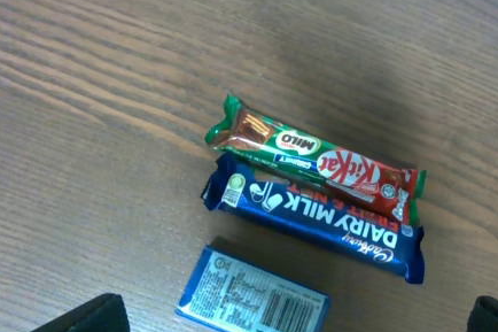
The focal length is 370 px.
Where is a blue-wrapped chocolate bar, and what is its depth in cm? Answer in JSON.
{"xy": [249, 193], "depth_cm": 22.1}
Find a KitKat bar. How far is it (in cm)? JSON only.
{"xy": [381, 187], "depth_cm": 23.1}
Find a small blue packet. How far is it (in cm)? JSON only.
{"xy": [239, 299], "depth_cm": 19.9}
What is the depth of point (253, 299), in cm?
20.0
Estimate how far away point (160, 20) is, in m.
0.258
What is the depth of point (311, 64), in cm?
26.9
